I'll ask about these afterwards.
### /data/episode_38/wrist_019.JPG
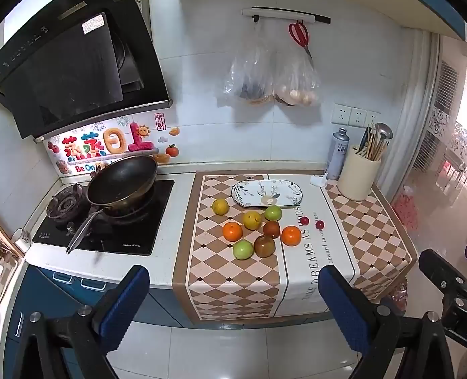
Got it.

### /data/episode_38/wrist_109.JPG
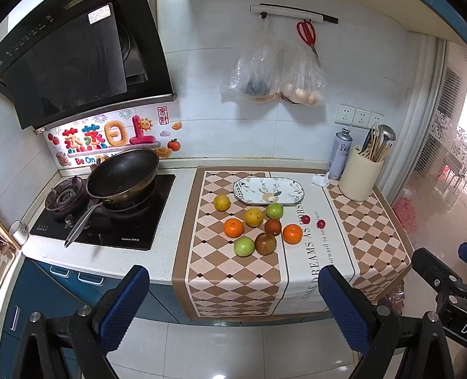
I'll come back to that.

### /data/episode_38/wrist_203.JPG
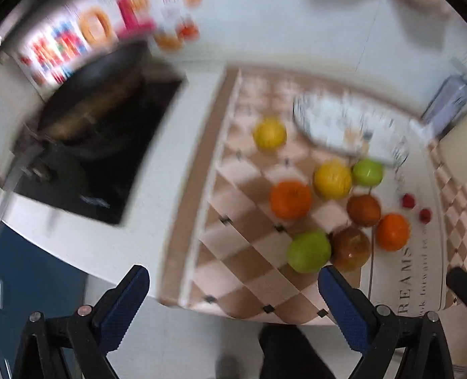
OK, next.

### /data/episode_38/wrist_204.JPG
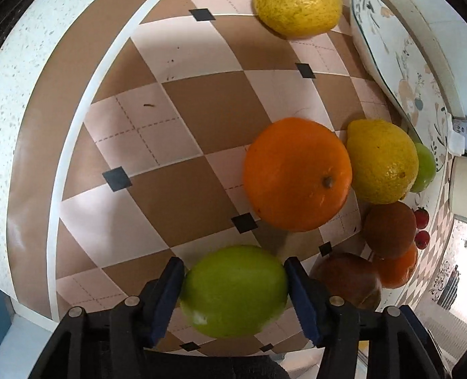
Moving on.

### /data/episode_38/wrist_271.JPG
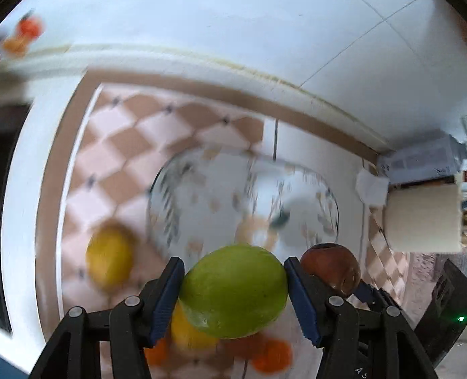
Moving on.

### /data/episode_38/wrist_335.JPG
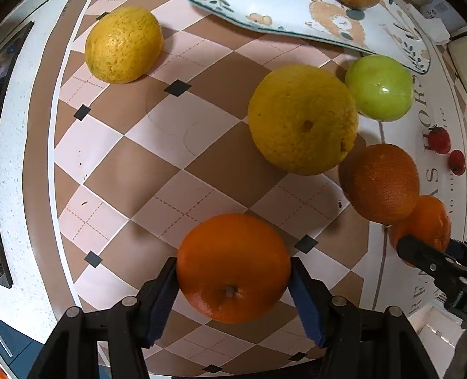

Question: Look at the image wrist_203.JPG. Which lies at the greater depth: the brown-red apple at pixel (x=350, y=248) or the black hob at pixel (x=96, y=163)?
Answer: The black hob, I'd say.

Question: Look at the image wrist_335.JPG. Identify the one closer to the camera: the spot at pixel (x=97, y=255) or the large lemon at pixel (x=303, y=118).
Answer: Closer: the large lemon at pixel (x=303, y=118)

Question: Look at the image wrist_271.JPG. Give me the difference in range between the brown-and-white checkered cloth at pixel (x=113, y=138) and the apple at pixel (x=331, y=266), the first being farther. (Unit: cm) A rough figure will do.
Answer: Around 9 cm, I think.

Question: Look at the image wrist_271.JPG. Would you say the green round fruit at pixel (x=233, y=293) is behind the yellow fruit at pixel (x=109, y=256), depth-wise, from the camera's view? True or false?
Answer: false

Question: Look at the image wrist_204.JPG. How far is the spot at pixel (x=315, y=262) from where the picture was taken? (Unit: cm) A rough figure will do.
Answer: 14 cm or so.

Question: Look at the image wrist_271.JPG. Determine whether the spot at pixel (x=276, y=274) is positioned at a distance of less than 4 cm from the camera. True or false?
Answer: false

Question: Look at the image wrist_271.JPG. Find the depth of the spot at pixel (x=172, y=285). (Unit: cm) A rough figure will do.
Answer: That's 9 cm.

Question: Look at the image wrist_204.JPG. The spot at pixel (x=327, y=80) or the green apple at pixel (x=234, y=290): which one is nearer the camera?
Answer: The closer one is the green apple at pixel (x=234, y=290).

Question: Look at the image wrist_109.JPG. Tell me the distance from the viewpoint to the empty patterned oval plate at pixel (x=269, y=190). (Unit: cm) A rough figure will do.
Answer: Looks like 81 cm.

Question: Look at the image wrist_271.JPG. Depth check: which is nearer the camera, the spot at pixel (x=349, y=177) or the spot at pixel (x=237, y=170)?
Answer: The spot at pixel (x=237, y=170) sits closer.

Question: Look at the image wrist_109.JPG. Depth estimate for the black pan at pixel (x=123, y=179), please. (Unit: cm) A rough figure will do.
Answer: 77 cm, roughly.

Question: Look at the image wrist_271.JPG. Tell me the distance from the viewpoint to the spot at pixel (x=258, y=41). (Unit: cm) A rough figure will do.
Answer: About 22 cm from the camera.

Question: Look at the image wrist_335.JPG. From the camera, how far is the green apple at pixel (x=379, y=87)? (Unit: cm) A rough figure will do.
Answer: It's 9 cm away.

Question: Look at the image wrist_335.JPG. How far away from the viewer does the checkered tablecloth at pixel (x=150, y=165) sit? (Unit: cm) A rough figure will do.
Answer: The camera is 13 cm from the checkered tablecloth at pixel (x=150, y=165).

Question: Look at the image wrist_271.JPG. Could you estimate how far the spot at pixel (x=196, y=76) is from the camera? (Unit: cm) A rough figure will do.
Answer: I'd estimate 28 cm.

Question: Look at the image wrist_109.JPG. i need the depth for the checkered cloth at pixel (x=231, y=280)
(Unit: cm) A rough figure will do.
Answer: It's about 53 cm away.

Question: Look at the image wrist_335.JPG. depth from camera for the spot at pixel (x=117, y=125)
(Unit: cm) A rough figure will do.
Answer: 13 cm or so.

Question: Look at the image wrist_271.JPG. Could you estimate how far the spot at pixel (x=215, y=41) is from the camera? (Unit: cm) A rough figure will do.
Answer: 22 cm.

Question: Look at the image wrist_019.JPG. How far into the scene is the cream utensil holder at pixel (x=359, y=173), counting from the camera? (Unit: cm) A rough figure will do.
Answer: The cream utensil holder at pixel (x=359, y=173) sits about 70 cm away.

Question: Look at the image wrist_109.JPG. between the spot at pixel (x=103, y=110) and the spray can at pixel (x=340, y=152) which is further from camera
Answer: That's the spray can at pixel (x=340, y=152).

